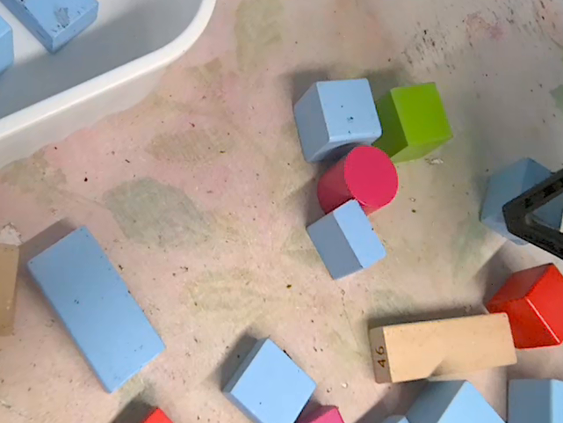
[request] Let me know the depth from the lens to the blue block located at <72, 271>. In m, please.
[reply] 0.24 m
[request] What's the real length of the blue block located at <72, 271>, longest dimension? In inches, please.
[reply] 2 in
